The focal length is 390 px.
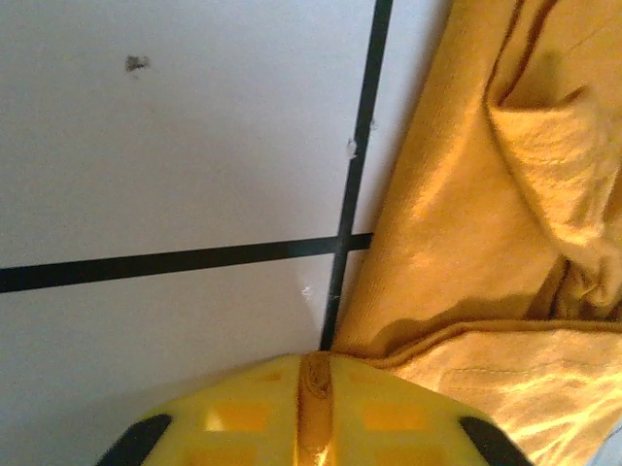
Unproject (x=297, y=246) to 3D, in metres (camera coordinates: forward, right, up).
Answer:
(0.079, -0.002, -0.002)

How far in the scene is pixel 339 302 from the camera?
0.09 m

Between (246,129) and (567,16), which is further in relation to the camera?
(567,16)

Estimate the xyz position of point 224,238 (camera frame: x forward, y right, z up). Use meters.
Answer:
(0.070, -0.015, -0.001)

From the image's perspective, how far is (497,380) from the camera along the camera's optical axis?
0.11 m

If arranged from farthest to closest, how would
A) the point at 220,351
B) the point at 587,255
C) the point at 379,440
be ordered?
1. the point at 587,255
2. the point at 220,351
3. the point at 379,440

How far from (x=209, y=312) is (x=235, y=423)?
0.81 inches

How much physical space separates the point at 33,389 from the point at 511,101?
108 millimetres

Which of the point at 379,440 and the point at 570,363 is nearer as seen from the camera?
the point at 379,440

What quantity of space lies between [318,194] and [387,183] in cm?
1.8

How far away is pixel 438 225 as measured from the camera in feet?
0.29

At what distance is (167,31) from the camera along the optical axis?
0.175 feet

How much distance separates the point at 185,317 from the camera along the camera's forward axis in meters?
0.07

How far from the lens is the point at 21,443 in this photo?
0.07 metres

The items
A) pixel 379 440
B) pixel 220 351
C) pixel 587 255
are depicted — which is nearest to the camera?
pixel 379 440

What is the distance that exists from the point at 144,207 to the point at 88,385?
3.4 centimetres

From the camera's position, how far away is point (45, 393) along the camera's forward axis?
2.52 inches

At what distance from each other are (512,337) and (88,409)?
104 mm

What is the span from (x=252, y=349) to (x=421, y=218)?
4.7 centimetres

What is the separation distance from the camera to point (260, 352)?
8.5 centimetres

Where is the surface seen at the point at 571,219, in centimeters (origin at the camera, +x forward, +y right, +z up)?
(9.4, 6.5, 0.4)

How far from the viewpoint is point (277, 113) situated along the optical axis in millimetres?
66

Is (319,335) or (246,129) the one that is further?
(319,335)
